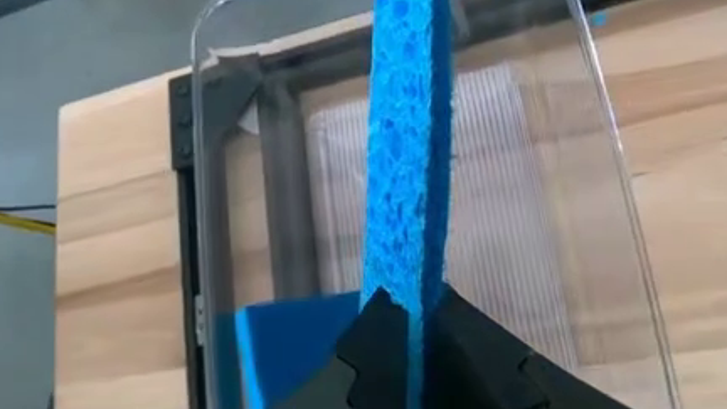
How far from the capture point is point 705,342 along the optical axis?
0.799 ft

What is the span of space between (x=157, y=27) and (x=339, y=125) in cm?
138.9

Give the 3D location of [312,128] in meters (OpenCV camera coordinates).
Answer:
(-0.030, -0.045, 0.325)

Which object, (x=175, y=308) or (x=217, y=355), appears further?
(x=175, y=308)

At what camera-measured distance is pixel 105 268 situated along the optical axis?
35.0cm

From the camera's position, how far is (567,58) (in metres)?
0.293

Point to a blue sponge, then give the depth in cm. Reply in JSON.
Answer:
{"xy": [411, 130], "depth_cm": 9.8}

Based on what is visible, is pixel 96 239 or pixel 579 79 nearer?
pixel 579 79

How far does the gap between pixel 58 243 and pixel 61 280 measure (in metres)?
0.026

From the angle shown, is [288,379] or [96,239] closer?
[288,379]

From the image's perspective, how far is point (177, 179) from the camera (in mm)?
332

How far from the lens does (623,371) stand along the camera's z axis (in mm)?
251

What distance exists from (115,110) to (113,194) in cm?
5.8

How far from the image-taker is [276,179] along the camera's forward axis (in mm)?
318

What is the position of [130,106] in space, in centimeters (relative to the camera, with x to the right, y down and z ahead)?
(-15.5, -6.5, 36.3)

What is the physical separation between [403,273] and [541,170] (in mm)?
209

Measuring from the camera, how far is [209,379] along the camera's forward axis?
294 mm

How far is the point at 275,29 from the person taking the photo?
0.311 meters
